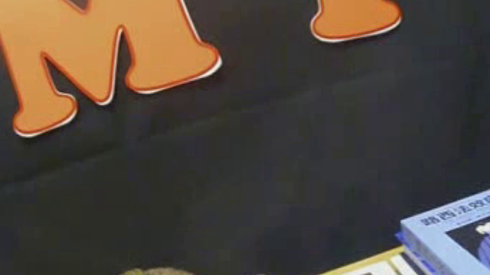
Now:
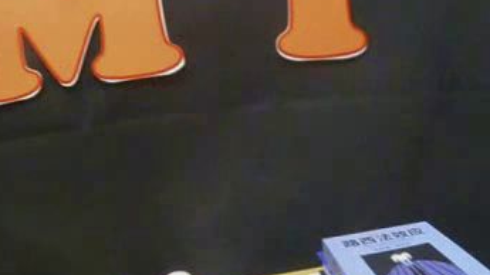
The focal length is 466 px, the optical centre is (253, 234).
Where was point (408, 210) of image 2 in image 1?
[472, 178]
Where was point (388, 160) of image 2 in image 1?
[443, 132]
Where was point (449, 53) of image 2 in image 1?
[480, 14]
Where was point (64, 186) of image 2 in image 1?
[121, 205]
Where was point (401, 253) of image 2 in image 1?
[484, 223]
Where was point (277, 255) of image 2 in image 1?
[351, 244]
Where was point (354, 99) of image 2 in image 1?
[398, 73]
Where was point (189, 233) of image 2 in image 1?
[257, 234]
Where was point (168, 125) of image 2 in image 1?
[216, 128]
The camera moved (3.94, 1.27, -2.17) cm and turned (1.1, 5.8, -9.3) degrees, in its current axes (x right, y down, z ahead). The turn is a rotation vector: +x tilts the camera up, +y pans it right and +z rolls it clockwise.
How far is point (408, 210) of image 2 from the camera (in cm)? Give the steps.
Match in image 1: (472, 178)
Lens distortion: too large to triangulate
Depth by eye: about 85.0 cm
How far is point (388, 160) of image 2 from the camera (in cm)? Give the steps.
Match in image 1: (443, 132)
Lens distortion: too large to triangulate
Depth by eye: about 80.8 cm
